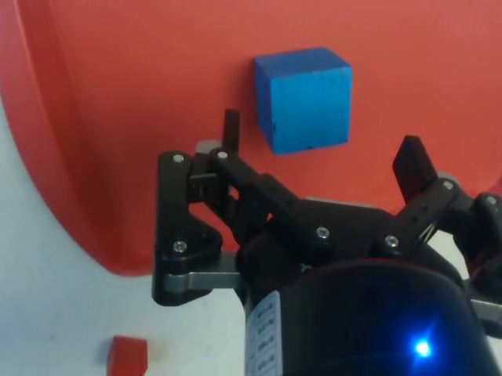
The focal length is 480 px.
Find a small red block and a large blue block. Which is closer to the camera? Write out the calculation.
Small red block: pixel (126, 356), depth ~ 40.8 cm
Large blue block: pixel (303, 98), depth ~ 27.7 cm
Compare the depths: 27.7 < 40.8
Closer to the camera: large blue block
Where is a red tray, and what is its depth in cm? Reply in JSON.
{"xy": [141, 70], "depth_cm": 29.9}
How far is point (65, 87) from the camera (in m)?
0.288
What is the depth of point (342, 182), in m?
0.378
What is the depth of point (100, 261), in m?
0.351
